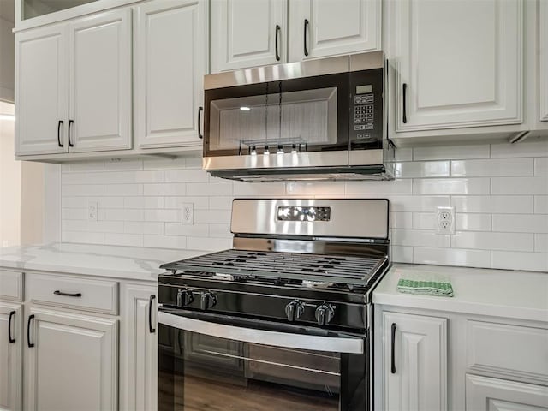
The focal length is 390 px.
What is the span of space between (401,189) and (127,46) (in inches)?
60.1

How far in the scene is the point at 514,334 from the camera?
109 cm

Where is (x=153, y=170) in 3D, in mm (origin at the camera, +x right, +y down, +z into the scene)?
(-708, -204, 2281)

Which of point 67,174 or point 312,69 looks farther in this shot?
point 67,174

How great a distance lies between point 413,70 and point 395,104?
5.5 inches

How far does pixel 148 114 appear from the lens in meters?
1.92

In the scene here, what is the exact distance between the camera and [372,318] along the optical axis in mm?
1230

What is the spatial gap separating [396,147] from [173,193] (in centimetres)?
124

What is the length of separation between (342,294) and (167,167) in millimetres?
1427

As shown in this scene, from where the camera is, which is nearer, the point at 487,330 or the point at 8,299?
the point at 487,330

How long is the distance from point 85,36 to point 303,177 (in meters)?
1.41

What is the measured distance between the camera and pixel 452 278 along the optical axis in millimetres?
1446

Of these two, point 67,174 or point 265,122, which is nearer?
point 265,122

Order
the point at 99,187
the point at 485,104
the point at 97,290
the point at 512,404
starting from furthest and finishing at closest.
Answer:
1. the point at 99,187
2. the point at 97,290
3. the point at 485,104
4. the point at 512,404

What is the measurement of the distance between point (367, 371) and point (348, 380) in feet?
0.22

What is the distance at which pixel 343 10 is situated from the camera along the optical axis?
155 centimetres

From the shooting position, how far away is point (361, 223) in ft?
5.69

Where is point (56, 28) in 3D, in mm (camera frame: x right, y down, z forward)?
(-1202, -979, 2148)

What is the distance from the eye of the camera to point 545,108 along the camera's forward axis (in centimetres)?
130

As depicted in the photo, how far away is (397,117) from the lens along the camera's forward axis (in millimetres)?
1492

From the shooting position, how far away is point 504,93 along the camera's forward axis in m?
1.35

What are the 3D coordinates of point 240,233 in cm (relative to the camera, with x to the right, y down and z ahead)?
(-17, 14, 196)

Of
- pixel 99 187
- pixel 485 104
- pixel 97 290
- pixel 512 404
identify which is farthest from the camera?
pixel 99 187
